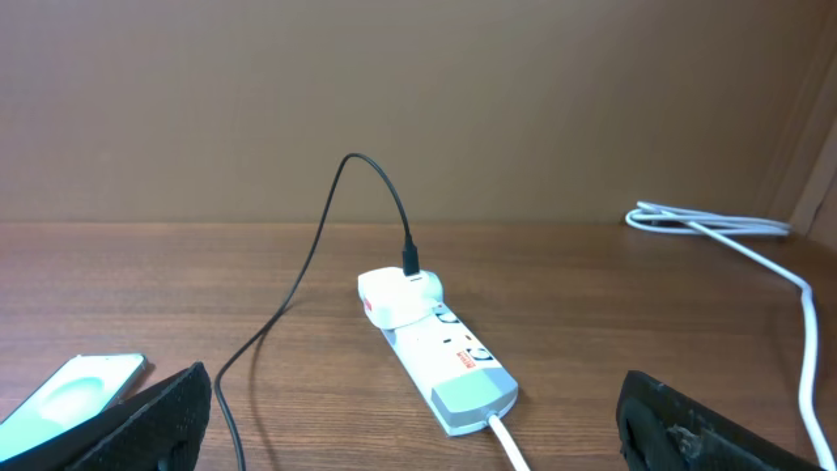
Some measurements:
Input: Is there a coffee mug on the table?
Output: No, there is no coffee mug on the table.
Input: Say how far the tool tip is from the socket near (438, 353). (Unit: m)
Output: 0.260
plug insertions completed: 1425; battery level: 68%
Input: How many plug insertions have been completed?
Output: 1425 plug insertions
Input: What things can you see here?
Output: I can see a white and grey power strip with a white plug adapter in it, a black cable, a white cord, a pale flat object and two dark gripper fingers on or above a brown wooden surface.
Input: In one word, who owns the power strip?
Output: Unknown
